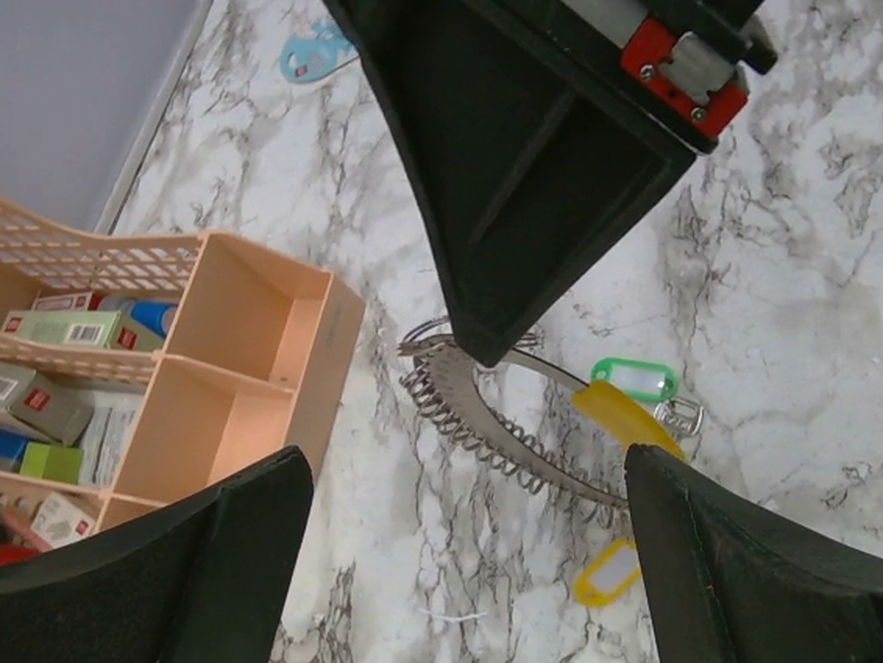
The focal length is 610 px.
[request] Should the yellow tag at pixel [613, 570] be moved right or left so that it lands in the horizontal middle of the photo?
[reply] left
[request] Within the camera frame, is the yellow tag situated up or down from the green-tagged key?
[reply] down
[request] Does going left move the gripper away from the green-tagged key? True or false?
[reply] true
